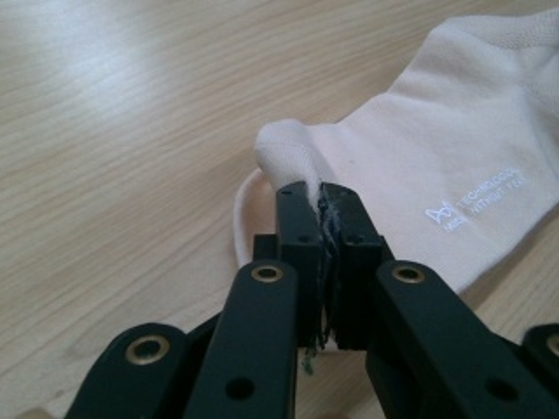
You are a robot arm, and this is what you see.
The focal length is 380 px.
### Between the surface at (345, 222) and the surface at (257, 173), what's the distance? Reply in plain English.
Roughly 7.9 centimeters.

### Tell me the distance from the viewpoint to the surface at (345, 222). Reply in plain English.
8.6 centimeters.

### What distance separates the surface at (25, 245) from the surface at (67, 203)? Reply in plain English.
I get 2.0 centimeters.

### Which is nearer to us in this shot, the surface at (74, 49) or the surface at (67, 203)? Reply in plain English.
The surface at (67, 203) is nearer.

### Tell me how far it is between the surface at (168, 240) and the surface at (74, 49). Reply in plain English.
12.5 centimeters or so.

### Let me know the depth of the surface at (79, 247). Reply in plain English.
I'd say 13.3 centimeters.

